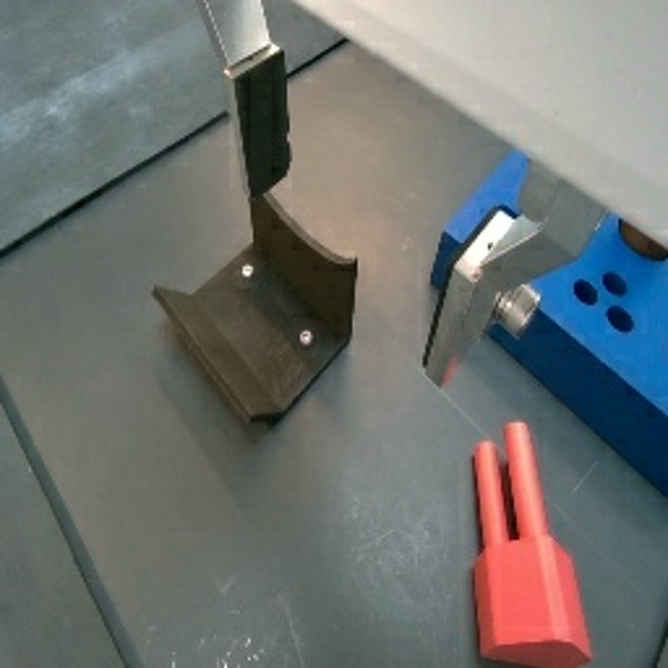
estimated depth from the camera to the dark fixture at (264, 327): 0.340 metres
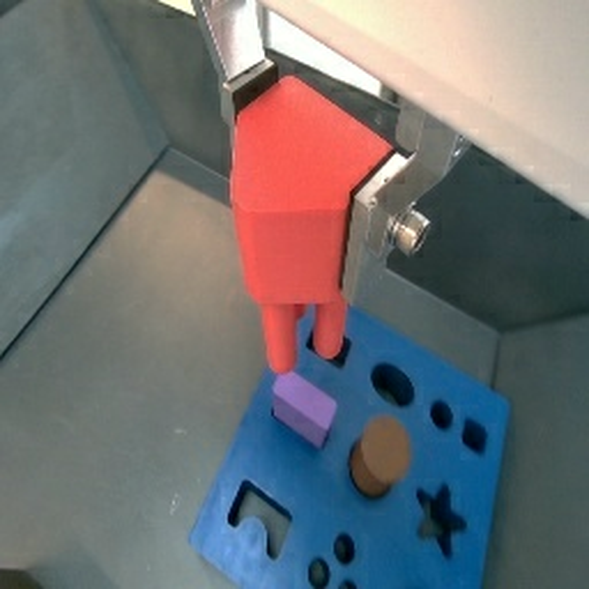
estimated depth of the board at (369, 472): 0.286 metres
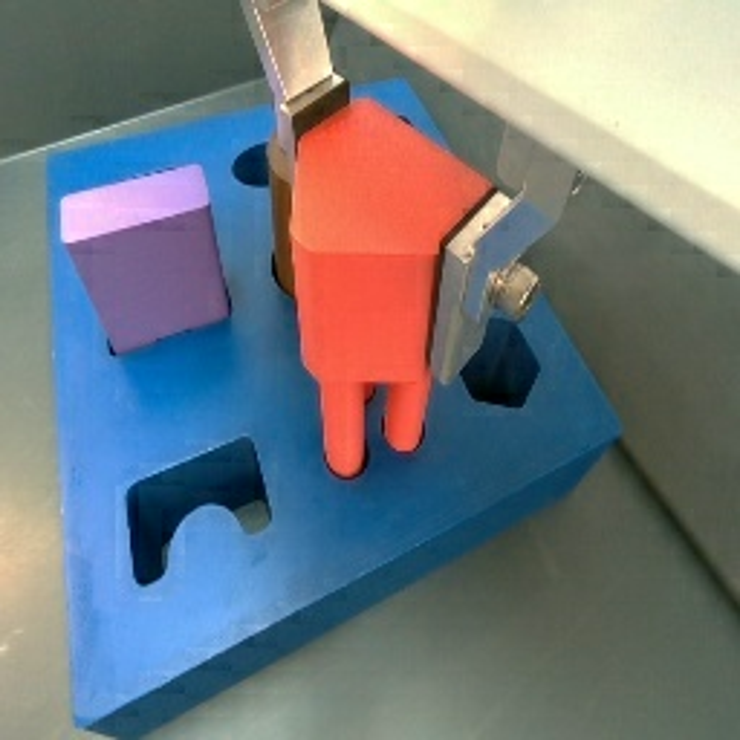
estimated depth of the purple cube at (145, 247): 0.173 metres
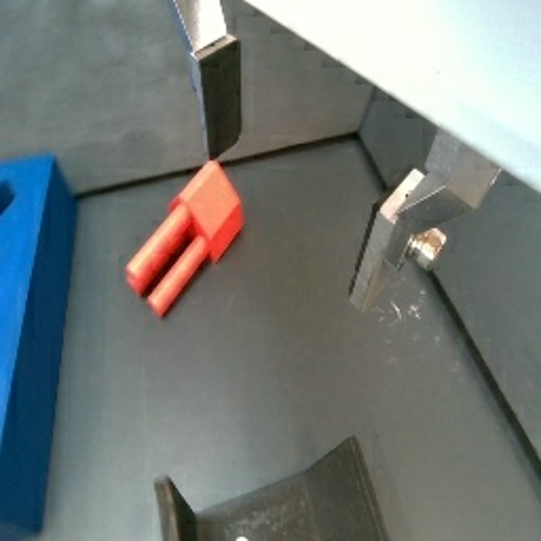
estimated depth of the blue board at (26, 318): 0.220 metres
